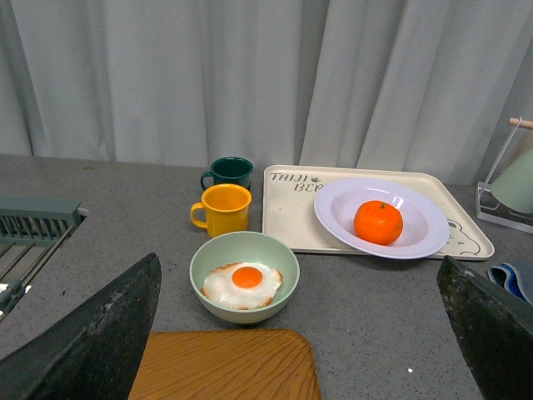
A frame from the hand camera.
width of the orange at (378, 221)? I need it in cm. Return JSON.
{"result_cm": 7.4}
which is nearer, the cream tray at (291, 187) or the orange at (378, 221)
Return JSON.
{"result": "orange"}
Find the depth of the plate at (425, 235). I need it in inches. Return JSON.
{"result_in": 21.6}
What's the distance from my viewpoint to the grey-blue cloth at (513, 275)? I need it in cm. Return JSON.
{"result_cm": 47.0}
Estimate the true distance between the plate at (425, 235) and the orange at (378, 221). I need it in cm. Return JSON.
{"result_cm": 10.3}
